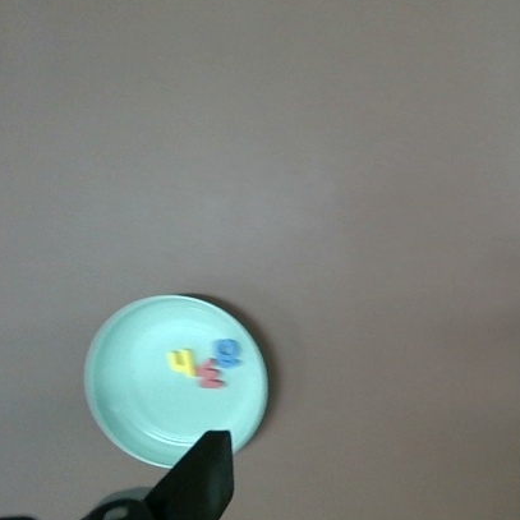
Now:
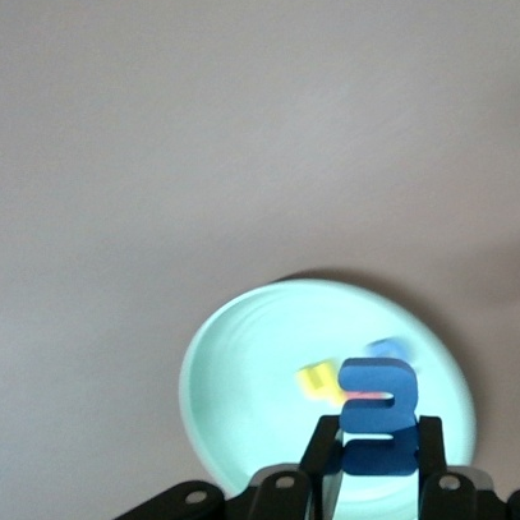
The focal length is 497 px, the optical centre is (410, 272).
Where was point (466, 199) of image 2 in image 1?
[283, 268]
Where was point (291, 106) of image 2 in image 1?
[199, 203]
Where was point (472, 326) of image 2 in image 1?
[276, 338]
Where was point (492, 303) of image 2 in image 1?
[289, 326]
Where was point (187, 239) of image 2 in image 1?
[117, 263]
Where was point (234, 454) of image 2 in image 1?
[109, 405]
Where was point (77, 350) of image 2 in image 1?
[12, 324]
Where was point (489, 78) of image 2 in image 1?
[302, 210]
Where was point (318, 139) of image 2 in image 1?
[210, 223]
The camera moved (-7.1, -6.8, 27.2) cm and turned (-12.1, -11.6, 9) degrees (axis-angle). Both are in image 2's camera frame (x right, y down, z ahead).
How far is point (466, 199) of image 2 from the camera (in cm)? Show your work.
In image 1: (283, 268)
Lens distortion: small
With the camera's turn undone = (283, 268) rotated by (12.1, 11.6, -9) degrees = (377, 175)
Shift in x = 377 - 466 = -89 px
Pixels from centre = 377 - 410 = -33 px
Depth = (focal length * move right - pixels from centre * move ahead) / shift = (497 * (-7.1) - (-33) * 27.2) / (-89) = (-3528.7 - (-897.6)) / (-89) = -2631.1 / (-89) = 29.6 cm
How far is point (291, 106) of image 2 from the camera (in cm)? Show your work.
In image 1: (199, 203)
Lens distortion: small
With the camera's turn undone = (199, 203) rotated by (12.1, 11.6, -9) degrees = (287, 126)
Shift in y = 126 - 106 = 20 px
Pixels from centre = 126 - 272 = -146 px
Depth = (focal length * move down - pixels from centre * move ahead) / shift = (497 * (-6.8) - (-146) * 27.2) / 20 = (-3379.6 - (-3971.2)) / 20 = 591.6 / 20 = 29.6 cm
